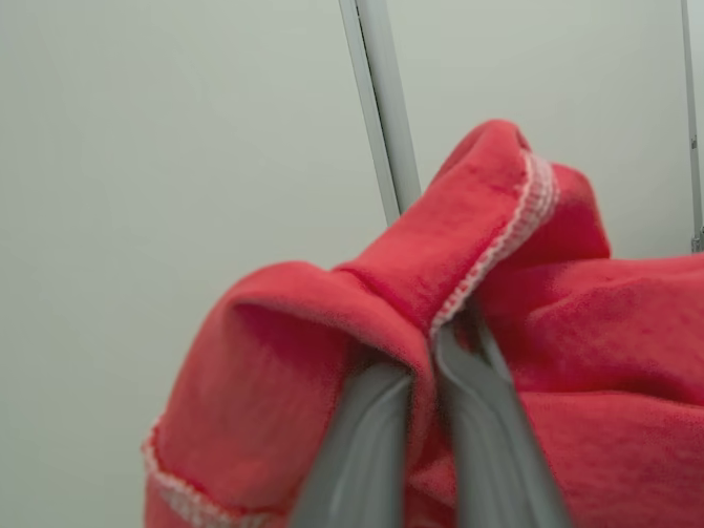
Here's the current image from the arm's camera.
**Question:** Which object lies further away from the lens, point 20,389 or point 631,94?
**Answer:** point 631,94

**Question:** Is point 298,202 out past 40 cm from the camera?
**Answer:** Yes

**Question:** Camera-to-point 38,83 range (centimeters)?
**Answer:** 48.1

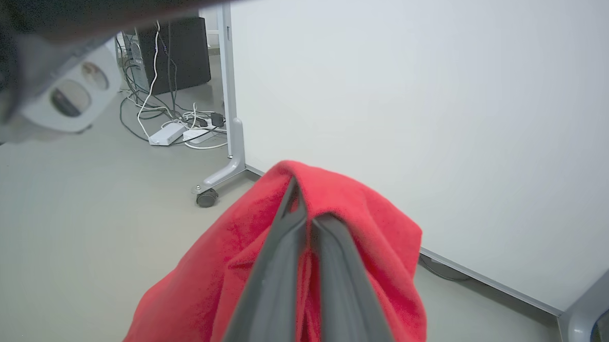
**Question:** Which object lies further away from the lens, point 571,89 or point 541,165?
**Answer:** point 541,165

**Question:** Is point 202,97 out past 400 cm from the camera?
**Answer:** No

**Question:** Camera-to-point 216,79 range (centimeters)?
**Answer:** 217.1

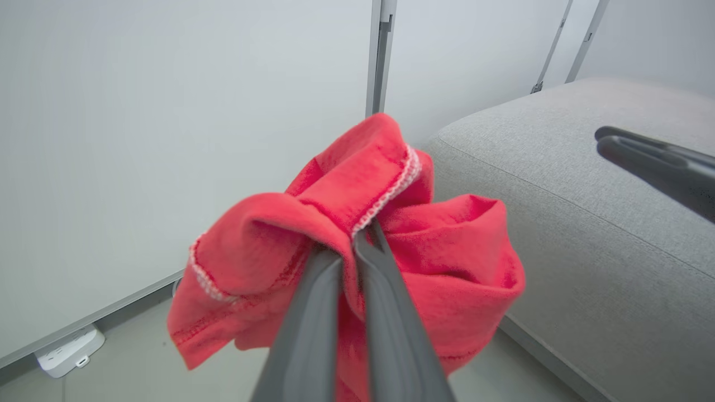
**Question:** Which object lies further away from the lens, point 319,128 or point 634,324?
**Answer:** point 319,128

**Question:** Is point 58,280 out past 30 cm from the camera?
**Answer:** Yes

**Question:** Camera-to-point 636,285 range (centimeters)?
**Answer:** 29.3

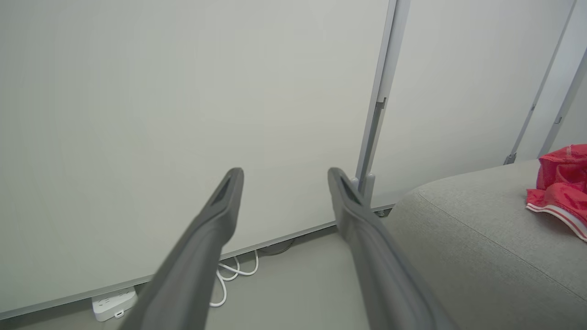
**Question:** Which object lies further away from the lens, point 203,96 or point 244,315?
**Answer:** point 244,315

**Question:** Is point 137,14 out past 25 cm from the camera?
**Answer:** Yes

**Question:** Camera-to-point 373,151 range (centimeters)?
**Answer:** 75.1

